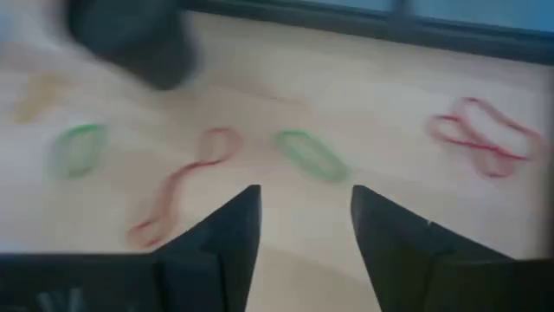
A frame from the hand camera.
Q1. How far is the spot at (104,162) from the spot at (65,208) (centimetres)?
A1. 6.1 cm

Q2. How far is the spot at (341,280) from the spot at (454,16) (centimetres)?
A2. 27.8 cm

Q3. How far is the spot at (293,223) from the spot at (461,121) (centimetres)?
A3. 18.4 cm

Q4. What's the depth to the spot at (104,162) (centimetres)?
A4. 30.8 cm

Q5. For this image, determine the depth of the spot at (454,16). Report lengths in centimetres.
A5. 28.0 cm

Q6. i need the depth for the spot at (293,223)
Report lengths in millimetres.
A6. 256 mm

